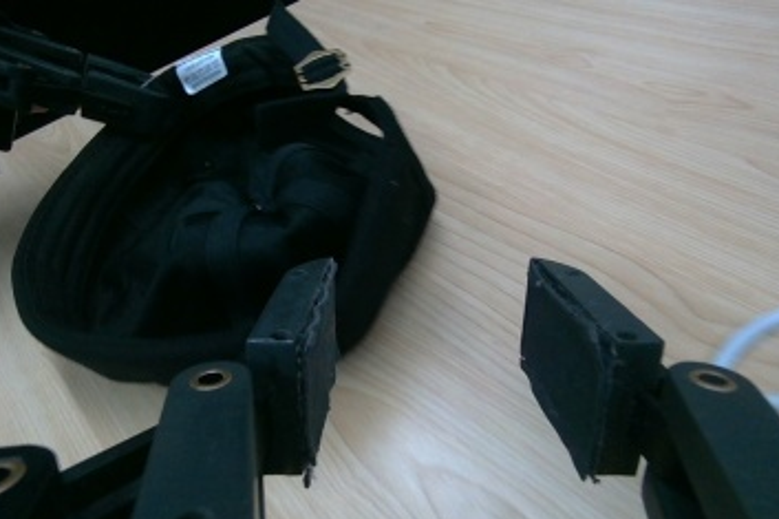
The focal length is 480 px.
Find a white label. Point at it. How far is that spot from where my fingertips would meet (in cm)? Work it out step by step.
Where the fingertips would meet: at (427, 292), depth ≈ 11.2 cm
White label: at (204, 71), depth ≈ 24.7 cm
Forward = object depth - fingertip depth = 24.7 - 11.2 = 13.5 cm
Right of the fingertips ≈ -10.5 cm
Down from the fingertips ≈ -10.6 cm
Distance = sqrt(forward^2 + right^2 + down^2) = sqrt(13.5^2 + (-10.5)^2 + (-10.6)^2) = 20.1 cm
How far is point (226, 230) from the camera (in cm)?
19.1
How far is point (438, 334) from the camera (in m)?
0.202
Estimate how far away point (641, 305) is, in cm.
19.7
